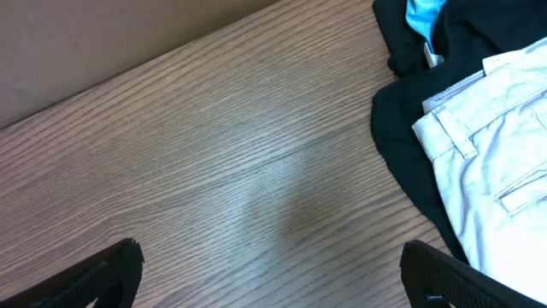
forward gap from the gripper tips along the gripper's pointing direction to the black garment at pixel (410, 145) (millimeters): 191
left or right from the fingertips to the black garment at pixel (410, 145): right
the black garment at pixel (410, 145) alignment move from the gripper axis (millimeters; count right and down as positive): 142, 40
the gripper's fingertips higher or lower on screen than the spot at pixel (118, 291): higher
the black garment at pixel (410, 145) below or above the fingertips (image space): above
